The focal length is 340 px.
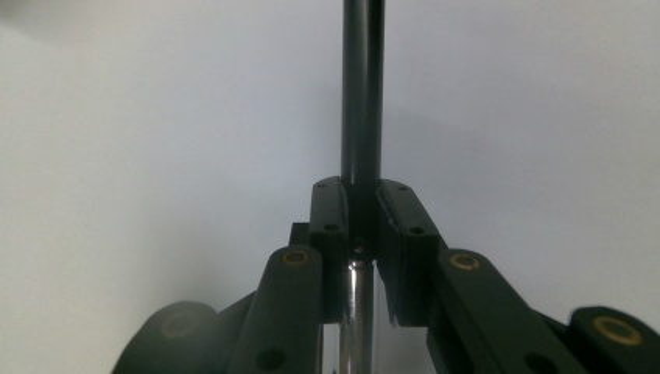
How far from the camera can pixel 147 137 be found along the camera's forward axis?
0.175 m

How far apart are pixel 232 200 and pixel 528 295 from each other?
135 millimetres

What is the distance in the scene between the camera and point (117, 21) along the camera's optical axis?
0.611ft

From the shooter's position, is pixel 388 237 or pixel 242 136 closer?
pixel 388 237

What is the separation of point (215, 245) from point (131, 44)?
12.0cm

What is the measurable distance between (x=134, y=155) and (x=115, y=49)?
0.062 meters

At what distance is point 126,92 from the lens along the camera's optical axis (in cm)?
18.0

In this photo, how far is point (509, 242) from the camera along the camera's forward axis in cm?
13.8

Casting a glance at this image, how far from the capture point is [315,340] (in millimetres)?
46

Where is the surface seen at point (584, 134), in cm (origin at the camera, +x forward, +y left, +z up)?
(13.7, -10.4, 2.1)

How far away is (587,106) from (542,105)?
1.7cm

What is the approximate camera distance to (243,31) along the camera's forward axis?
17.1 centimetres

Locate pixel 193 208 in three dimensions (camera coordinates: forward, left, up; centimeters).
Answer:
(16.6, 6.7, -1.1)

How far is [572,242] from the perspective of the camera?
134mm

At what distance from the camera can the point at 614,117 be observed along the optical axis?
0.444 feet

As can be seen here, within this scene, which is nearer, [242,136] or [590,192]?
[590,192]

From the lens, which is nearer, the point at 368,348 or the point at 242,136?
the point at 368,348
